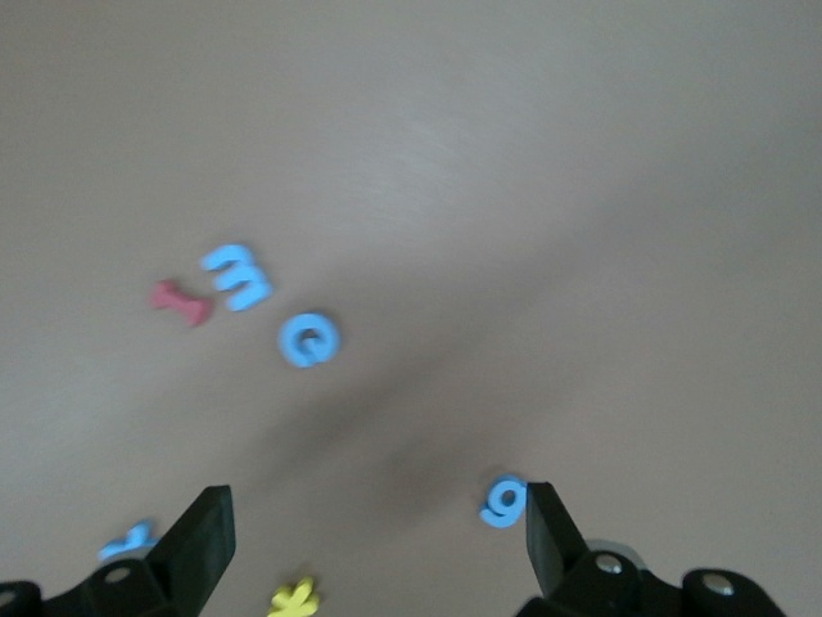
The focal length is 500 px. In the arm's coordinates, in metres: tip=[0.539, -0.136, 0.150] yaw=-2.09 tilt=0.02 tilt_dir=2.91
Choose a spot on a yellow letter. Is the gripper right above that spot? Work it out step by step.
Yellow letter: pixel (296, 598)
Where the gripper would land: (393, 371)
Gap right in the picture ≈ -0.067 m
Gap up in the picture ≈ -0.151 m
Picture right, in the arm's axes = (cos(yaw), sin(yaw)) = (cos(-2.09), sin(-2.09)) = (-0.496, -0.868)
Picture up, in the arm's axes = (-sin(yaw), cos(yaw)) = (0.868, -0.496)
Move = gap right × picture right + gap up × picture up = -0.067 × (-0.496, -0.868) + (-0.151) × (0.868, -0.496) = (-0.098, 0.133) m
Goal = tip + move = (0.539, -0.136) + (-0.098, 0.133) = (0.441, -0.003) m
Length of the move = √((-0.098)² + 0.133²) = 0.165 m
Lined up (within 0.02 m)? 0.165 ≥ 0.02, so no
